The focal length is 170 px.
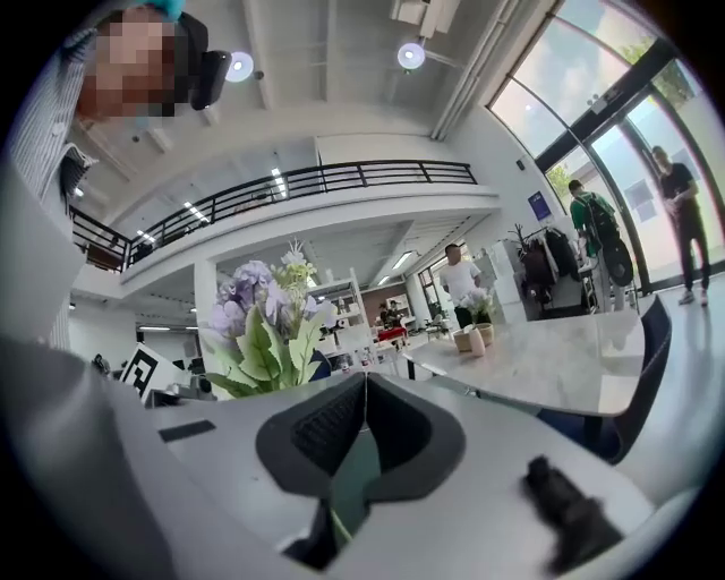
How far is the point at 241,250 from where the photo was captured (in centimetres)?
231.8

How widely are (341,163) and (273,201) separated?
1.483 meters

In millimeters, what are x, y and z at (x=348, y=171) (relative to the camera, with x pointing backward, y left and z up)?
(-2880, 299, 2268)

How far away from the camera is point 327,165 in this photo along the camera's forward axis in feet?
9.362

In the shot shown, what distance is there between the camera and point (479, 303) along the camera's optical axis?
66.9cm

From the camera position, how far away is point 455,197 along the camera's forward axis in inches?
110.67

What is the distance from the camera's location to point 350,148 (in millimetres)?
3252

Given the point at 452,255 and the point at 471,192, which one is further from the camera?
the point at 471,192

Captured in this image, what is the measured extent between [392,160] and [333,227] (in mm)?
2096

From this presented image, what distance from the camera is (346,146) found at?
128.07 inches

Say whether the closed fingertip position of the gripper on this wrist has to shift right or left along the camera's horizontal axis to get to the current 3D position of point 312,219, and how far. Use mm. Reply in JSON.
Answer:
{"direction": "left", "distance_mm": 768}

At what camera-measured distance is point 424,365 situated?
0.841 m

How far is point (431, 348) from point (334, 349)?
143.4cm

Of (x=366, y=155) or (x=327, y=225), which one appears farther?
(x=366, y=155)

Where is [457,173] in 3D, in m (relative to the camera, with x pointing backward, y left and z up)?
(-3.324, -2.216, 2.777)

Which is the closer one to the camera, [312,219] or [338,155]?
[312,219]

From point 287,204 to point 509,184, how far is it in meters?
4.316

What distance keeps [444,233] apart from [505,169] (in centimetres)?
240.7

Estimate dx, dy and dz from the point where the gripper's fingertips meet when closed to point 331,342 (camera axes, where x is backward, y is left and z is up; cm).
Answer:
(-203.4, 41.6, -62.6)

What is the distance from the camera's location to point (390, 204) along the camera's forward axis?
258.2 centimetres

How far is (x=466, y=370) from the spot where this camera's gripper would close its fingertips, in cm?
71.3

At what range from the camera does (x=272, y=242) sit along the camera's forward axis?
7.910 ft

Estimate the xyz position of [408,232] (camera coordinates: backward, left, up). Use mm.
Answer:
(-3533, -958, 1245)

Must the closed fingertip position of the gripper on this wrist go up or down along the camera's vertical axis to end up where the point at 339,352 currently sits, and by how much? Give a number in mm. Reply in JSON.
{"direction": "down", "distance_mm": 803}

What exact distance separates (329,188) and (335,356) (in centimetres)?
284.8
